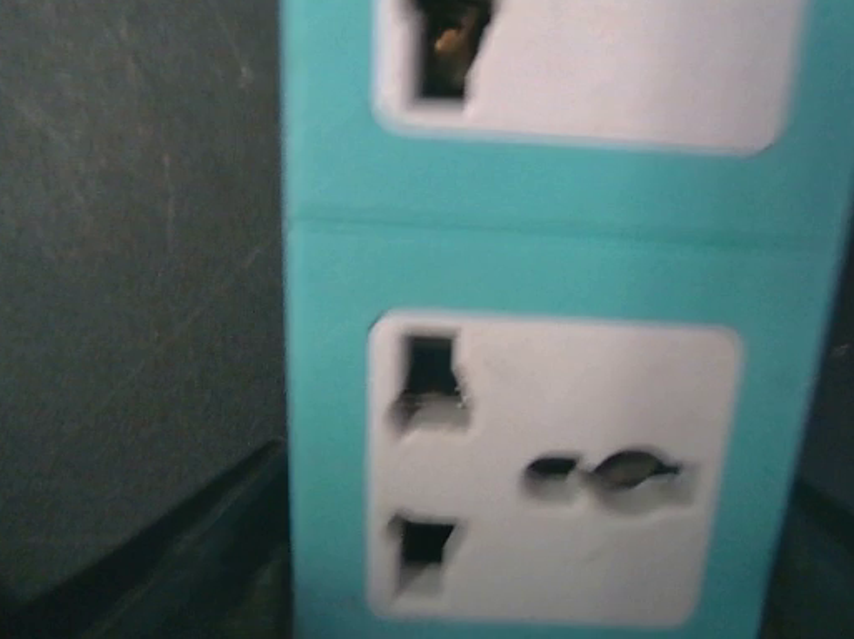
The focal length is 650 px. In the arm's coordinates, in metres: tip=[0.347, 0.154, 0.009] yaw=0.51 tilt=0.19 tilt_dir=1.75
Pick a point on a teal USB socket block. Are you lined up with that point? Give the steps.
Teal USB socket block: pixel (585, 67)
Spot straight below the gripper: (506, 471)
Gap right in the picture: about 0.004 m
Gap up in the picture: about 0.057 m
Picture right, in the arm's axes = (cos(yaw), sin(yaw)) = (cos(0.51), sin(0.51)) = (0.873, 0.488)
Picture up, in the arm's axes = (-sin(yaw), cos(yaw)) = (-0.488, 0.873)
Move = gap right * picture right + gap up * picture up = 0.004 * (0.873, 0.488) + 0.057 * (-0.488, 0.873) = (-0.024, 0.052) m
New position = tip + move = (0.347, 0.154) + (-0.024, 0.052) = (0.323, 0.206) m
Length of the move = sqrt((-0.024)^2 + 0.052^2) = 0.057 m
Lined up (within 0.02 m)? 0.057 >= 0.02, so no
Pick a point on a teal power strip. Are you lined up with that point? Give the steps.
Teal power strip: pixel (458, 227)
Spot straight below the gripper: (506, 471)
Gap right in the picture: about -0.006 m
Gap up in the picture: about 0.045 m
Picture right, in the arm's axes = (cos(yaw), sin(yaw)) = (cos(0.51), sin(0.51)) = (0.873, 0.488)
Picture up, in the arm's axes = (-sin(yaw), cos(yaw)) = (-0.488, 0.873)
Move = gap right * picture right + gap up * picture up = -0.006 * (0.873, 0.488) + 0.045 * (-0.488, 0.873) = (-0.027, 0.036) m
New position = tip + move = (0.347, 0.154) + (-0.027, 0.036) = (0.320, 0.190) m
Length of the move = sqrt((-0.027)^2 + 0.036^2) = 0.045 m
Lined up (within 0.02 m)? 0.045 >= 0.02, so no
